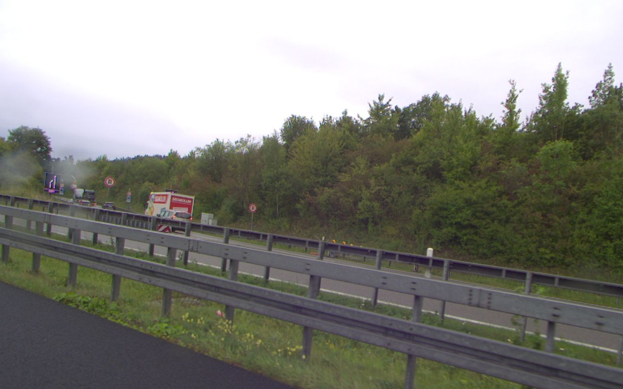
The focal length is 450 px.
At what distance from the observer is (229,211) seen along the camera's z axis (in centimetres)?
5580

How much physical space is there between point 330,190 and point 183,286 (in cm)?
3361

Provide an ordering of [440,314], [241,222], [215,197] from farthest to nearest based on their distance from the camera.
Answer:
1. [215,197]
2. [241,222]
3. [440,314]

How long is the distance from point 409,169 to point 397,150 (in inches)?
238

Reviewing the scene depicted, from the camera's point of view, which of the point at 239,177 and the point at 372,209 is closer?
the point at 372,209

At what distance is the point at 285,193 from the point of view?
42086 millimetres

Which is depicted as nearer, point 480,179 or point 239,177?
point 480,179

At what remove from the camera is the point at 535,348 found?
257 inches

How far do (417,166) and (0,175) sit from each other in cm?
4306

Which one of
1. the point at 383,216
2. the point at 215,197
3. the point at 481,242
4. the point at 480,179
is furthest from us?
the point at 215,197

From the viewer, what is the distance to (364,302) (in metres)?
8.29

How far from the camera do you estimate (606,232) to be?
2293cm

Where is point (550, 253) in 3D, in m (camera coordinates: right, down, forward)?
(13.32, 3.14, 24.05)

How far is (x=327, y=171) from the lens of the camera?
42799 millimetres

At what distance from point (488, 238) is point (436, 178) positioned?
8.93 meters

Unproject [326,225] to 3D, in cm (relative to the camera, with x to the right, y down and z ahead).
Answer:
(136, 260, 3900)

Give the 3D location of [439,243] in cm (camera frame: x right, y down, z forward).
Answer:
(859, 318, 2943)

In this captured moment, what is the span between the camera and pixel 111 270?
702 cm

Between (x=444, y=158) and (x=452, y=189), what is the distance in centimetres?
325

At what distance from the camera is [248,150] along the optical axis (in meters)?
50.1

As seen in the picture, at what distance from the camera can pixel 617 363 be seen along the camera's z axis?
599cm

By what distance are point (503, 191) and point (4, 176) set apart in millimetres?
49541

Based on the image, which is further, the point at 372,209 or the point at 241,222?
the point at 241,222
